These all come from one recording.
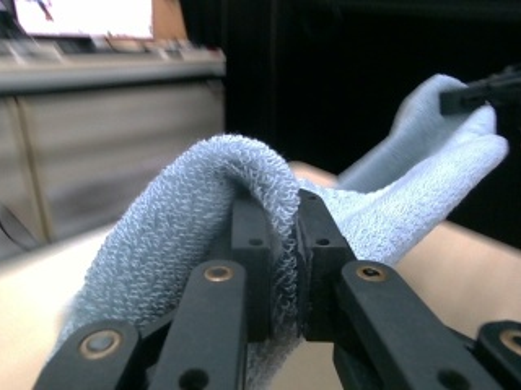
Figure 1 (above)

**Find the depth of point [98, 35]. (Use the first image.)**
About 1.68 meters.

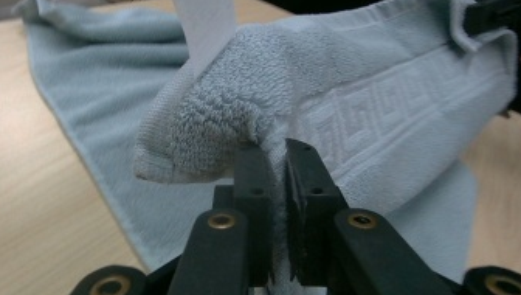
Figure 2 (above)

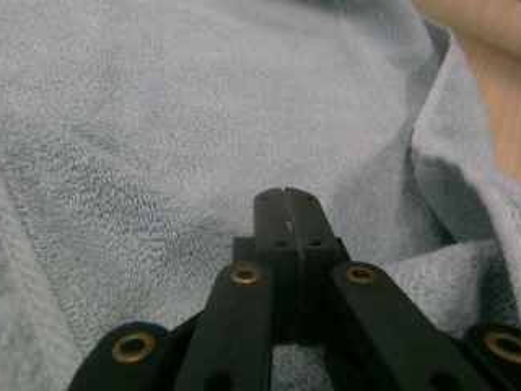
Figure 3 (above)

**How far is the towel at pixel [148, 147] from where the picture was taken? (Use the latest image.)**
0.16 meters, roughly.

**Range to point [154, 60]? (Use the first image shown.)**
I'd estimate 1.56 meters.

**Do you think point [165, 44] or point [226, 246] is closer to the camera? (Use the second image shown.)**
Point [226, 246] is the nearer one.

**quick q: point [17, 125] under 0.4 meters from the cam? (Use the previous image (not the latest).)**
yep

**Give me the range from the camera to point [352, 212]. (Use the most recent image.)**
It's about 0.17 meters away.

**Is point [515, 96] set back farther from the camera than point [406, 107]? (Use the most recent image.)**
yep

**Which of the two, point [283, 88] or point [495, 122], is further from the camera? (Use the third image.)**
I think point [495, 122].

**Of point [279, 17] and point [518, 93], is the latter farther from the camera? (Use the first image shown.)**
nope

